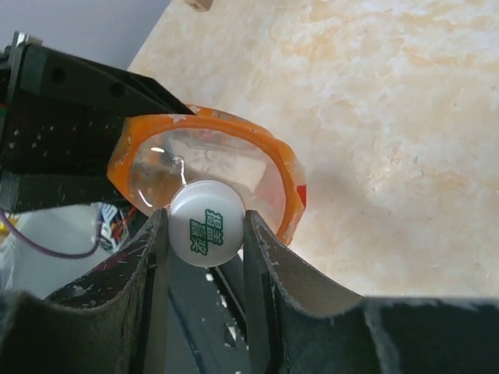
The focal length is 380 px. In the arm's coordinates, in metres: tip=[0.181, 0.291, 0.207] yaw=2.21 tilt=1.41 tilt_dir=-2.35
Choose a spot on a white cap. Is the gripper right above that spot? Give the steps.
White cap: pixel (207, 209)
Spot straight below the gripper: (209, 218)
Error right in the image ≈ 0.007 m
Error up in the image ≈ -0.002 m
Image right, in the arm's axes = (cos(yaw), sin(yaw)) = (cos(2.21), sin(2.21)) = (-0.597, 0.803)
Image up, in the arm's axes = (-sin(yaw), cos(yaw)) = (-0.803, -0.597)
Move = error right × image right + error up × image up = 0.007 × (-0.597, 0.803) + (-0.002) × (-0.803, -0.597) = (-0.003, 0.007) m
New position = tip + move = (0.181, 0.291) + (-0.003, 0.007) = (0.178, 0.298) m
Distance to move = √((-0.003)² + 0.007²) = 0.008 m
Lined up (within 0.02 m)? 0.008 < 0.02, so yes
